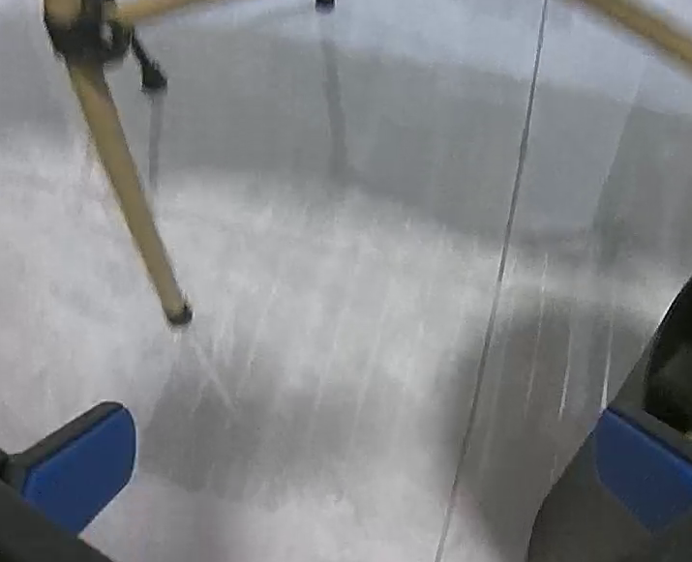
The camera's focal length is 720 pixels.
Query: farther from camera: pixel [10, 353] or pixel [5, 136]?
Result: Pixel [5, 136]
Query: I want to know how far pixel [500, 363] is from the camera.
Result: Around 22.2 in
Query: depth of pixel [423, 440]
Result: Around 21.1 in
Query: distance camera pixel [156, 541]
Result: Around 19.7 in
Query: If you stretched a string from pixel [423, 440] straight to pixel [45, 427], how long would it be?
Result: Around 11.9 in
